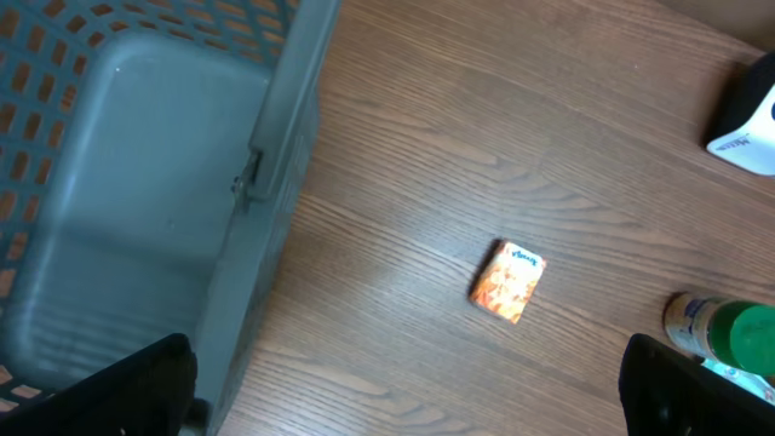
Is the strip of image to the left of the basket located at <160, 89> narrower than the strip to its right?
(a) no (b) yes
b

After a quarter turn to the right, which edge would the round lid be closer to, the bottom or top?
(a) bottom (b) top
a

Relative to the round lid, is steering to the left a move toward or away from it?
(a) away from (b) toward
a

